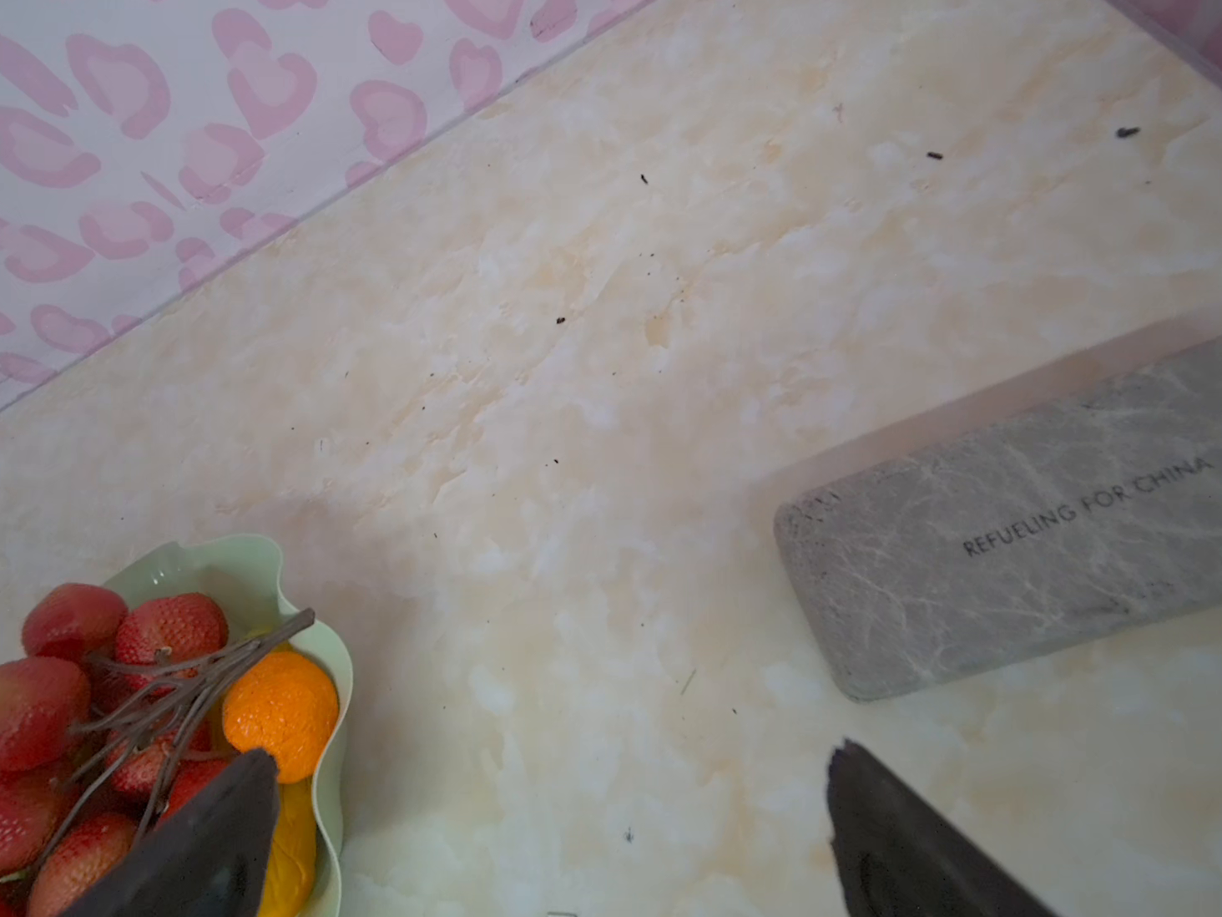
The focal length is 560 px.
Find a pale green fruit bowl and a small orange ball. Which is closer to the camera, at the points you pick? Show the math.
Pale green fruit bowl: at (231, 569), depth ≈ 27.8 cm
Small orange ball: at (281, 705), depth ≈ 23.1 cm
Comparison: 23.1 < 27.8
Answer: small orange ball
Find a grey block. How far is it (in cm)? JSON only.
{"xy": [1161, 496], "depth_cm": 16.5}
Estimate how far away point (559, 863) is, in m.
0.223
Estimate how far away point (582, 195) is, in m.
0.352
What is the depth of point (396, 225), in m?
0.415
